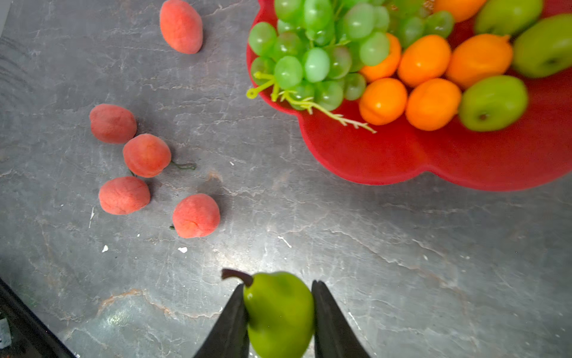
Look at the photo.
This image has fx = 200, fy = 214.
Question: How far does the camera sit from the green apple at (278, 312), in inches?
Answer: 2.9

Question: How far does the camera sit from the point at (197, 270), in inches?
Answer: 8.5

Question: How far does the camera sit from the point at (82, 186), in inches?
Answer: 10.6

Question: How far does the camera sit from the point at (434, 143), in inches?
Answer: 5.5

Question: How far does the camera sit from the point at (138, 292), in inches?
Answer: 9.2

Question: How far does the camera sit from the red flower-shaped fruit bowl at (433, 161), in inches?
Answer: 4.9

